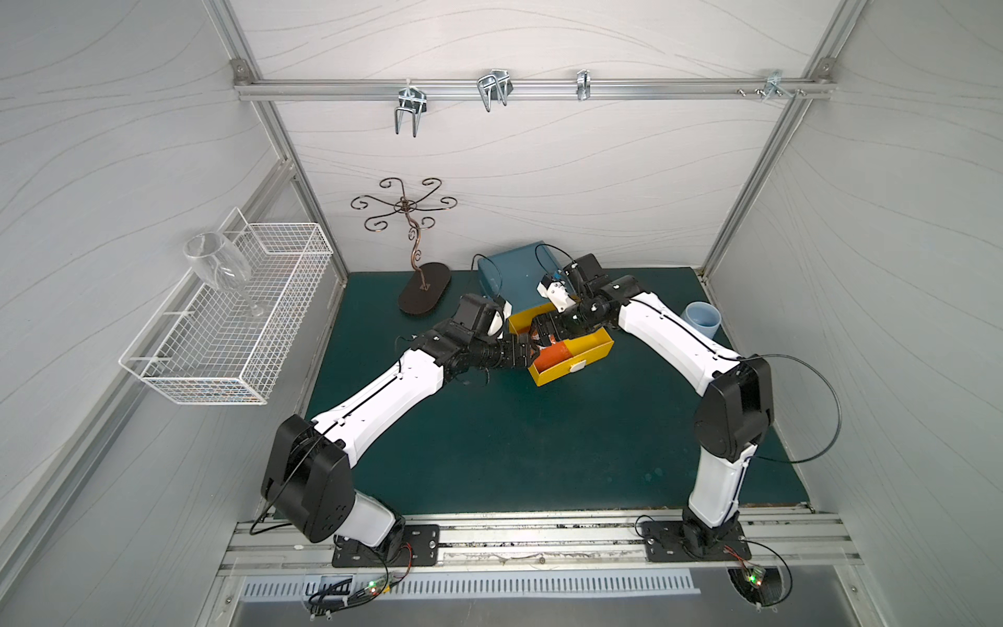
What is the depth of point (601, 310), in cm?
64.0
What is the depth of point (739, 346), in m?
1.126
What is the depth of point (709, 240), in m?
1.180
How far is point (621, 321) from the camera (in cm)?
62.4
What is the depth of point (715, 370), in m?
0.504
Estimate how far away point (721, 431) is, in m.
0.500
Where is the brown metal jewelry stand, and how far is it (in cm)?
(427, 283), 117.0 cm
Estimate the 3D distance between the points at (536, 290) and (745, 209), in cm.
67.8
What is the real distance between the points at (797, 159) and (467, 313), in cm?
87.0
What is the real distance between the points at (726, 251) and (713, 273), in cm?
9.1
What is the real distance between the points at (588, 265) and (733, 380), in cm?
30.0
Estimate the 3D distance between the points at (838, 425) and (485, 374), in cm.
50.9
